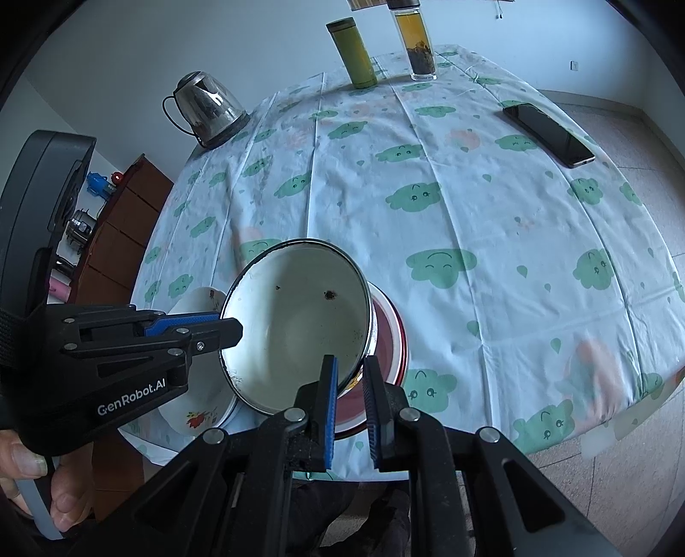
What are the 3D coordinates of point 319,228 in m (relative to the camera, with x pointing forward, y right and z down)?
(0.317, -0.032, -0.083)

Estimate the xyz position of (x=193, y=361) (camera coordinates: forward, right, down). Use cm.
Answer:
(29.7, -19.9, 8.7)

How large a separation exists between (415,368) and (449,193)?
0.657ft

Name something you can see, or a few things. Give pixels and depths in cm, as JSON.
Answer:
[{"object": "cloud-print tablecloth", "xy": [471, 206], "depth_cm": 25.7}, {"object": "red plate", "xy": [392, 343], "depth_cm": 16.3}, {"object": "floral white plate", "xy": [195, 411], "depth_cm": 24.6}, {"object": "white enamel bowl", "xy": [296, 326], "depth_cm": 18.1}]

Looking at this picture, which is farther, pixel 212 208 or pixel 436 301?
pixel 212 208

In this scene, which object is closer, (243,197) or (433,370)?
(433,370)

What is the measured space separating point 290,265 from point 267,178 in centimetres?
32.2

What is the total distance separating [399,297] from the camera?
0.247 m

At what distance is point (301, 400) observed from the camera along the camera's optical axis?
0.298ft

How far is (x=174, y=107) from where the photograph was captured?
137.2 centimetres

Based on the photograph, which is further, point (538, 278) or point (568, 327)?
point (538, 278)

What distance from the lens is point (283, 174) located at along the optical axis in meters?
0.398

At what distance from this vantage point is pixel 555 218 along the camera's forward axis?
0.702ft

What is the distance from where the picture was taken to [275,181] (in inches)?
15.60

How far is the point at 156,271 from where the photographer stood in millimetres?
448

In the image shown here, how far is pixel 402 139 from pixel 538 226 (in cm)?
23.4

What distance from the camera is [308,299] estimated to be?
7.07 inches

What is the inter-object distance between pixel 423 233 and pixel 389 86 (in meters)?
0.420
